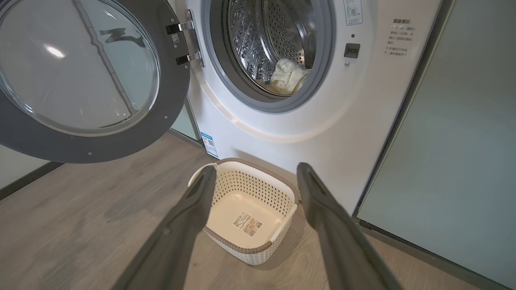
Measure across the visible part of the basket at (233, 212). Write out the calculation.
Physical size ≈ 24.4 cm
Opposite edges: (216, 242), (261, 167)
Size in pixels = √((261 - 216)² + (242 - 167)²) = 87 px
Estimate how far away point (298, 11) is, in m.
0.691
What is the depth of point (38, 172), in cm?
90.7
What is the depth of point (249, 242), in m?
0.575
